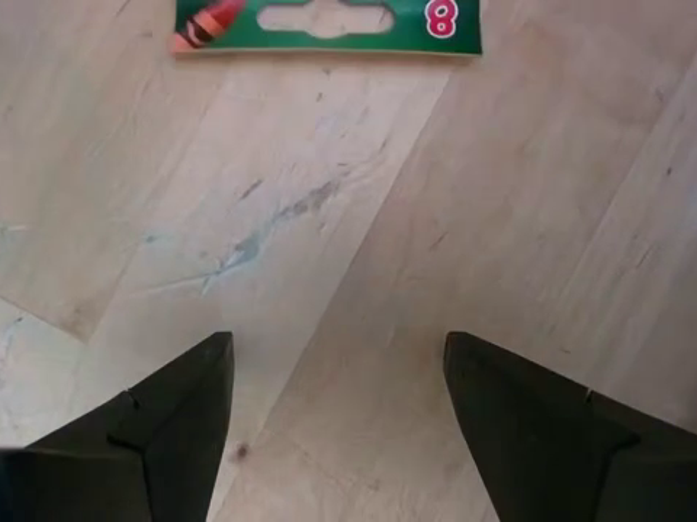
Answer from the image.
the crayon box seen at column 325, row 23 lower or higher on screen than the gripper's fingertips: Higher.
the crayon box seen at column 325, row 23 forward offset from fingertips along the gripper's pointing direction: 22 mm.
